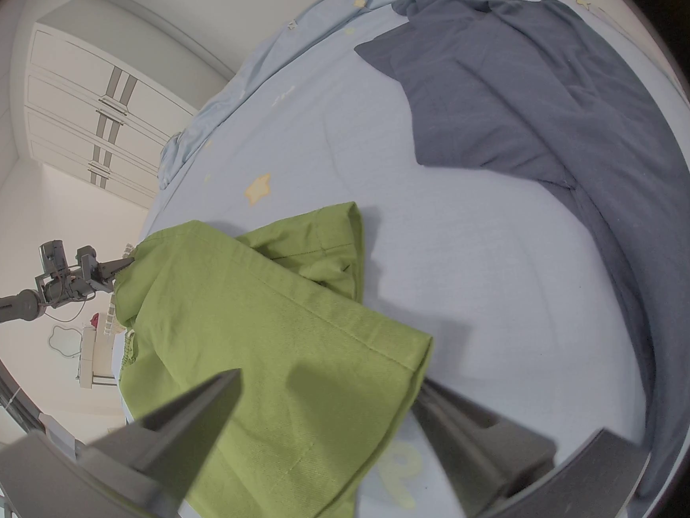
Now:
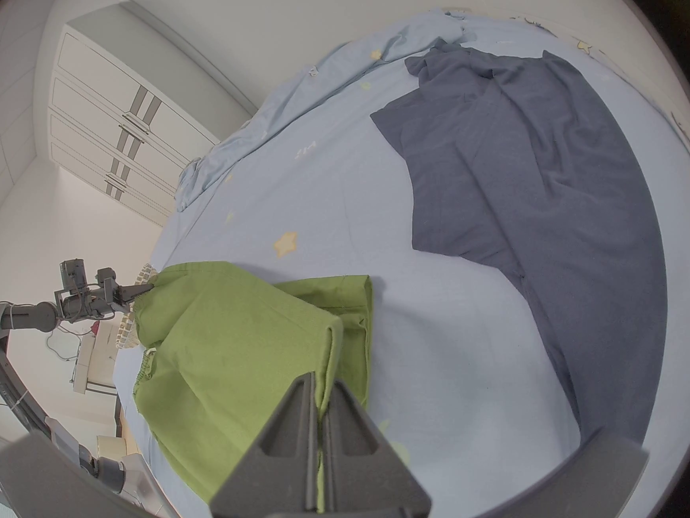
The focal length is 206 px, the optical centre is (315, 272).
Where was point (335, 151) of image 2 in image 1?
[315, 88]
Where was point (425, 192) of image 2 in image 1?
[425, 102]
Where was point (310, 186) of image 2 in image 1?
[287, 125]
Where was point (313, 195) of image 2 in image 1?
[290, 133]
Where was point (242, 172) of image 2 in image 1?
[220, 135]
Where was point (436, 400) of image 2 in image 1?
[471, 378]
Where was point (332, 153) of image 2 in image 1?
[313, 90]
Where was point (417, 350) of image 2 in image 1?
[437, 300]
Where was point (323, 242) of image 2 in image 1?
[300, 178]
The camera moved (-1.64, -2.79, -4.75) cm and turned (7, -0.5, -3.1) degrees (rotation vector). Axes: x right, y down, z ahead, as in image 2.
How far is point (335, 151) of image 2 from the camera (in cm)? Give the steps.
Same point in image 1: (315, 88)
Lens distortion: too large to triangulate
Depth ~ 29.6 cm
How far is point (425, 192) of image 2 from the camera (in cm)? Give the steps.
Same point in image 1: (425, 102)
Lens distortion: too large to triangulate
Depth ~ 17.0 cm
